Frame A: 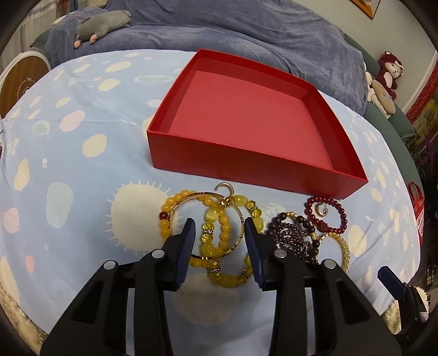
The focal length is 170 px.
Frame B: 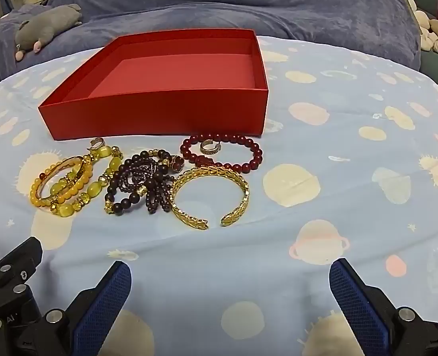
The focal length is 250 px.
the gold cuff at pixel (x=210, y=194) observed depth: 187 millimeters
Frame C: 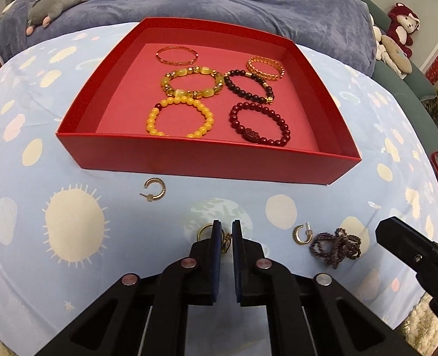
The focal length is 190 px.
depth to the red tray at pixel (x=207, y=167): 142 millimeters
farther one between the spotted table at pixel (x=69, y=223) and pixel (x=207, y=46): pixel (x=207, y=46)
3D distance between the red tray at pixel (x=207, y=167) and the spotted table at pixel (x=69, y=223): 122 millimeters
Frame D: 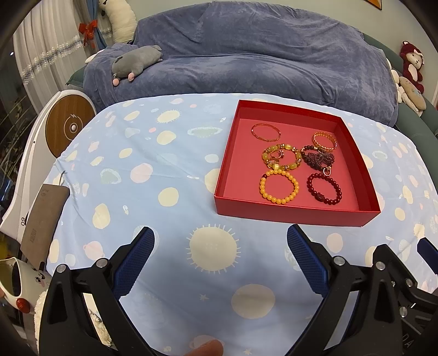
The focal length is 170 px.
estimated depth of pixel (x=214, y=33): 907 millimeters
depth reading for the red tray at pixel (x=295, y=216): 194 millimeters
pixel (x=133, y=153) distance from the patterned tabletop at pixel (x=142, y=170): 60 millimeters
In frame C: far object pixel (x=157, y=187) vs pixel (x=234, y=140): pixel (x=234, y=140)
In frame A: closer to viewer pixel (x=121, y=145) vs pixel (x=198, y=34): pixel (x=121, y=145)
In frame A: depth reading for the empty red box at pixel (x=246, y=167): 141 millimeters
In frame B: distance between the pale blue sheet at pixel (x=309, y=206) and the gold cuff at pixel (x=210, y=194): 76 millimeters
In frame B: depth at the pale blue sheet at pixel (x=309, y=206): 176 millimeters
